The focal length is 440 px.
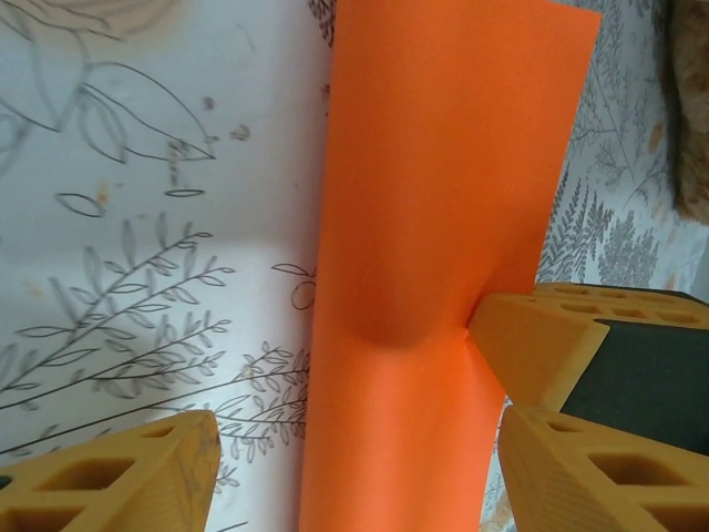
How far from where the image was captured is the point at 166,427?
8.2 cm

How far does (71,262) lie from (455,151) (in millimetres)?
89

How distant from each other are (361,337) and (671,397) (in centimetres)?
7.6

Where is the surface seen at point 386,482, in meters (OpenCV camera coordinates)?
(0.011, 0.066, 0.133)

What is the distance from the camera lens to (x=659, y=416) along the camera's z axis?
10.5 centimetres

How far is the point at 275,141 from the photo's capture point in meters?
0.100

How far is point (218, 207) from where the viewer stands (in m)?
0.096

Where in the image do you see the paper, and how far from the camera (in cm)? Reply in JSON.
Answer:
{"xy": [432, 177], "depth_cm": 10.9}

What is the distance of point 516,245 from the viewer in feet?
0.436

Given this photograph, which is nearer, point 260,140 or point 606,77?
point 260,140

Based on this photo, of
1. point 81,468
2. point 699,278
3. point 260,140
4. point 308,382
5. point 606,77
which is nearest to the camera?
point 81,468

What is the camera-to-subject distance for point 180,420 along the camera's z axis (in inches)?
3.32

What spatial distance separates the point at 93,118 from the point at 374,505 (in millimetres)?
127

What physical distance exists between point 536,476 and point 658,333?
5.3 cm

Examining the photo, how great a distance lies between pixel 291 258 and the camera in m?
0.112

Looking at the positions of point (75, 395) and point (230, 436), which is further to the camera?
point (230, 436)

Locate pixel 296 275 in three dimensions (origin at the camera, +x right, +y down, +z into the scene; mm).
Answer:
(-14, 2, 115)

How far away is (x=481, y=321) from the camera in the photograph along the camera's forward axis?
0.134 meters
